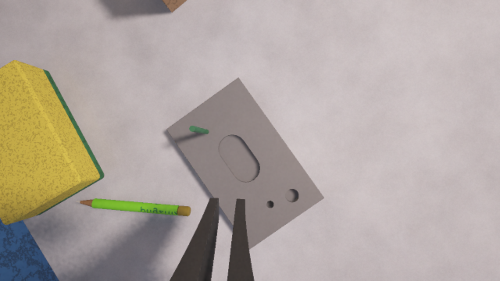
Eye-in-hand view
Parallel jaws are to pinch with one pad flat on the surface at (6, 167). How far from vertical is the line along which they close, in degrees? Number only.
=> 0
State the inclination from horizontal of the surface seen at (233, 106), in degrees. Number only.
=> 0
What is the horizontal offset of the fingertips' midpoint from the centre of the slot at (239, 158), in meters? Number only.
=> 0.022
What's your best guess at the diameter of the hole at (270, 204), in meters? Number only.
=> 0.006
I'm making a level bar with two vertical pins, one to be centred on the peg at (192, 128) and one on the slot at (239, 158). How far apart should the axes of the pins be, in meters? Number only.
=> 0.035
